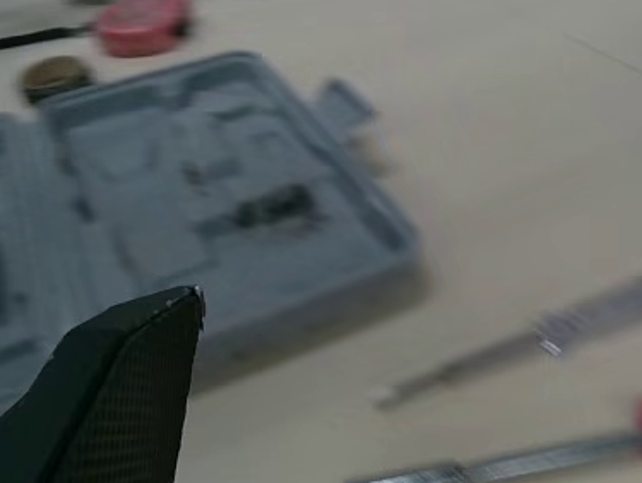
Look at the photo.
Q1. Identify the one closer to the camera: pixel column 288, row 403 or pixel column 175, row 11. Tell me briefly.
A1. Closer: pixel column 288, row 403

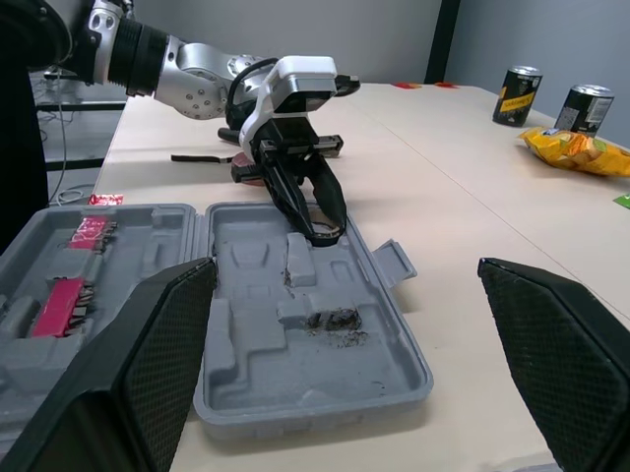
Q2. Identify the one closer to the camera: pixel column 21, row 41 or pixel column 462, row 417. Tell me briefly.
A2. Closer: pixel column 462, row 417

